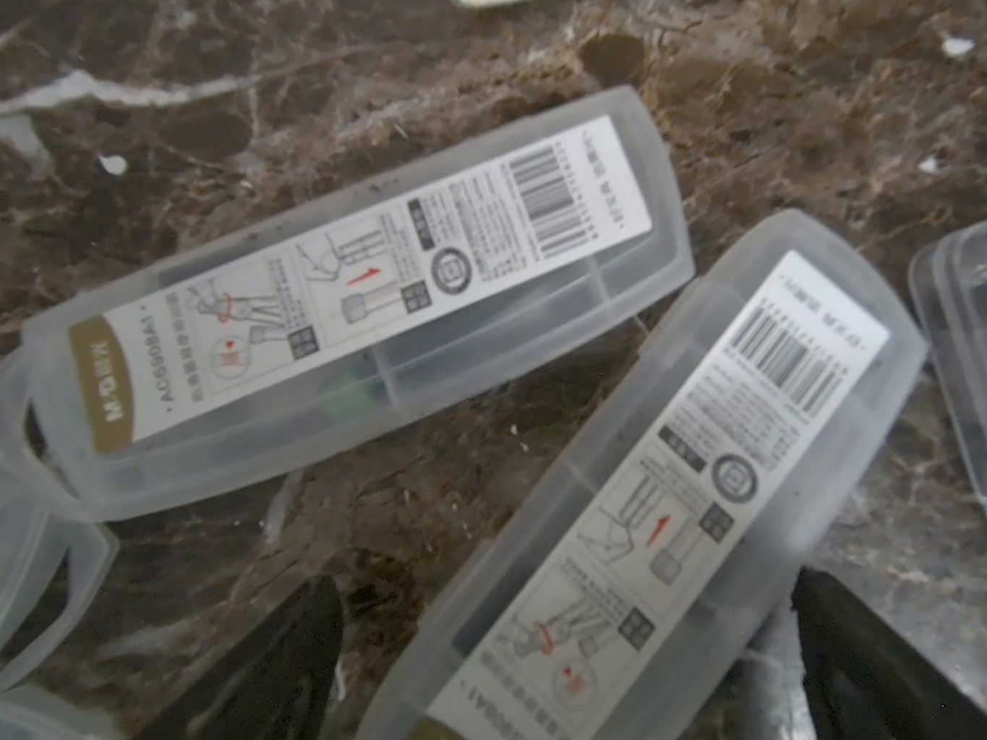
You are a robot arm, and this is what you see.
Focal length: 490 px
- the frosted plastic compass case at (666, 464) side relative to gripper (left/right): right
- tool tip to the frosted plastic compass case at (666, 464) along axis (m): 0.009
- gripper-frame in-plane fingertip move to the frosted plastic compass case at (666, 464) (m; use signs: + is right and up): 0.019, 0.025
